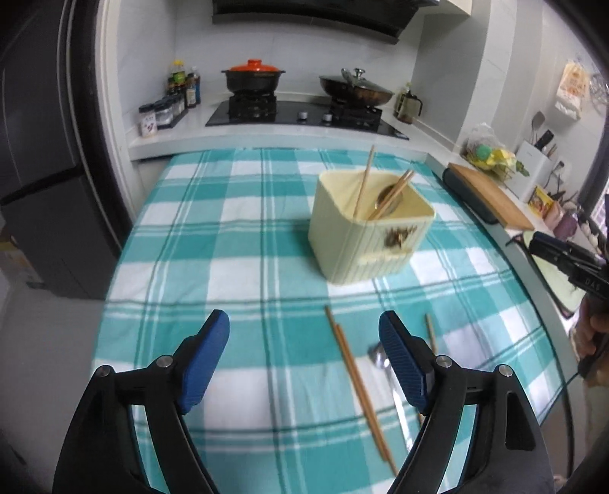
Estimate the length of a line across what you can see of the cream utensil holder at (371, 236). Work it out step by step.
Physical span ≈ 18.8 cm
Edge pixels: (340, 169), (395, 273)
Apparent span = √((395 − 340)² + (273 − 169)²) = 118 px
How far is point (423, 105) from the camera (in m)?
0.931
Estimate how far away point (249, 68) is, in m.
0.630
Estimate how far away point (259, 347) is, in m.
0.269
